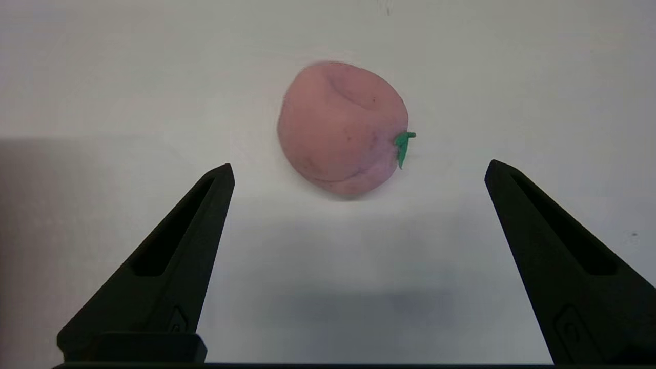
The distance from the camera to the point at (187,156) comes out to 17.3 cm.
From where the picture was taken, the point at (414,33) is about 18.8 cm away.
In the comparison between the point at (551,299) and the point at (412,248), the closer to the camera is the point at (551,299).
